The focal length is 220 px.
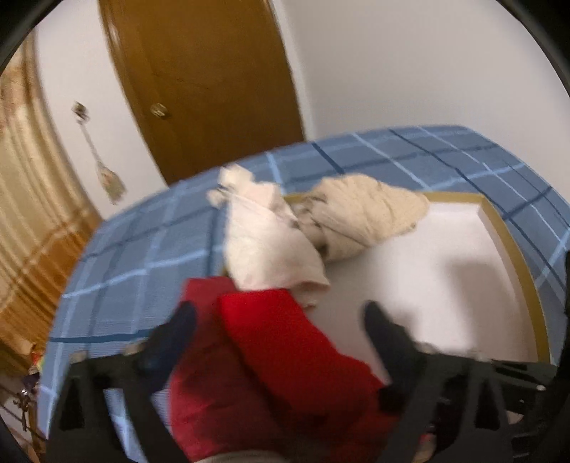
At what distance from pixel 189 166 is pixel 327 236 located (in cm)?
112.2

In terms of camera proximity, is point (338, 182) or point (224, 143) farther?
point (224, 143)

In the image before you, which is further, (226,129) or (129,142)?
(226,129)

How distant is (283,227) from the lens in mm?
184

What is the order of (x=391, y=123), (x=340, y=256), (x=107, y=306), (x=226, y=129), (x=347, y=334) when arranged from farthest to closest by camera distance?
(x=226, y=129) → (x=391, y=123) → (x=107, y=306) → (x=340, y=256) → (x=347, y=334)

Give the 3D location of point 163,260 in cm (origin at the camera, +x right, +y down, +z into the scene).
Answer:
(-16.6, 2.7, 28.2)

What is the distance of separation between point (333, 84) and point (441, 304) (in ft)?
3.58

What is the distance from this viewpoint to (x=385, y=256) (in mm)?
204

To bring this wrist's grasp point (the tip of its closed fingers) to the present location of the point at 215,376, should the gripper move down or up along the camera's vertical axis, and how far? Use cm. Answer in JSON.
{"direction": "down", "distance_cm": 3.7}

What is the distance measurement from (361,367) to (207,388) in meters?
0.08

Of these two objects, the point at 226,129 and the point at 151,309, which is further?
the point at 226,129

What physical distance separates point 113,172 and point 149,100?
42.1 centimetres

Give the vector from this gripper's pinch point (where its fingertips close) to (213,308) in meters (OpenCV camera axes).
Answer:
(-0.045, 0.012, 0.012)

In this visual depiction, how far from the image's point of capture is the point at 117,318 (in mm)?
221

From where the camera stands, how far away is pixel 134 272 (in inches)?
11.01

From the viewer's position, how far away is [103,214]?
0.93 meters

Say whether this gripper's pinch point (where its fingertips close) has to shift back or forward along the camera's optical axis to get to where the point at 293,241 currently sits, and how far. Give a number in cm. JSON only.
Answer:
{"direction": "forward", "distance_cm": 4.6}

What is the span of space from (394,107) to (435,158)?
510 mm

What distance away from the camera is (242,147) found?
1.15 metres

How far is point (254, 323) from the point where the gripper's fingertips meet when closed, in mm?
22

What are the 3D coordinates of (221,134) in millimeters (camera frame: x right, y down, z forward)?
(-313, -590, 1056)

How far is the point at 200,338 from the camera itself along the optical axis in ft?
0.39

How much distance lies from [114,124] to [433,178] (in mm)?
1272

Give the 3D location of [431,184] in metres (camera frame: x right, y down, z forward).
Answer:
(0.243, -0.092, 0.274)

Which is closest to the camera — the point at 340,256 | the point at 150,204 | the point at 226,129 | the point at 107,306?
the point at 340,256

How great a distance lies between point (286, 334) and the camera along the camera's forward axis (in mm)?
117

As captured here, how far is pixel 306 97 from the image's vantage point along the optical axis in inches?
41.89
